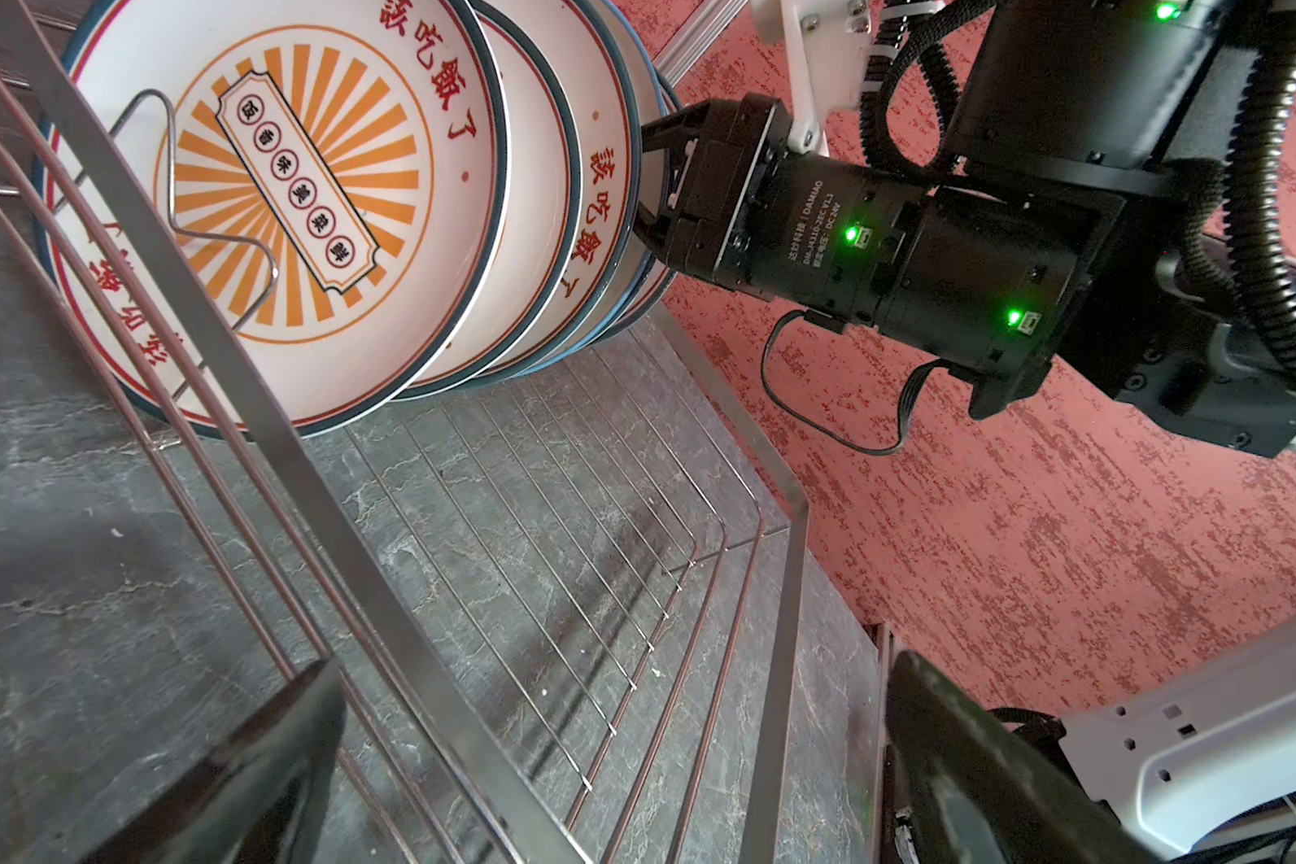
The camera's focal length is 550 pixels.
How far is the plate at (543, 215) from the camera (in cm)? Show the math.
True span: about 13.8 cm
Edge pixels: (478, 372), (535, 47)
Apparent span = sqrt((535 - 478)^2 + (372 - 47)^2) = 330 px
Depth = focal length * true span / apparent span = 550 * 13.8 / 330 = 23.0 cm
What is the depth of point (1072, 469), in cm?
60.9
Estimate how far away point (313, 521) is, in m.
0.126
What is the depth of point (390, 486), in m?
0.278
